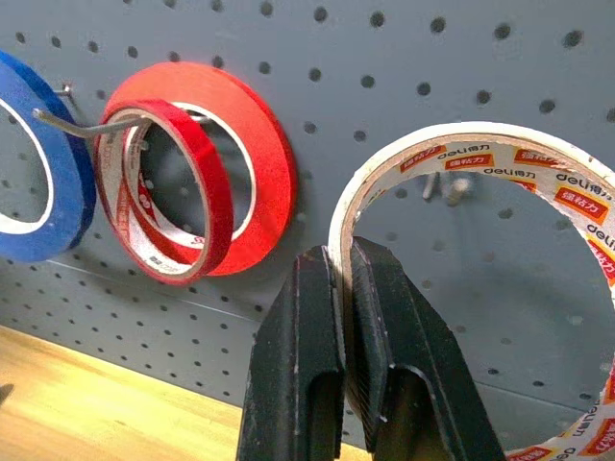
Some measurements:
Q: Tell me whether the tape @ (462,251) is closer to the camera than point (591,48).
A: nope
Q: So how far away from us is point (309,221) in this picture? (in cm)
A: ~21.4 cm
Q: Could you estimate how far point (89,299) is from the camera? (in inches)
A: ~12.9 in
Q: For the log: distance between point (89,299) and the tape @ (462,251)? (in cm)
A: ~30.2 cm
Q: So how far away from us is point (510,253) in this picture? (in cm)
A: ~19.1 cm
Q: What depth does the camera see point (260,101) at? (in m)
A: ~0.188 m
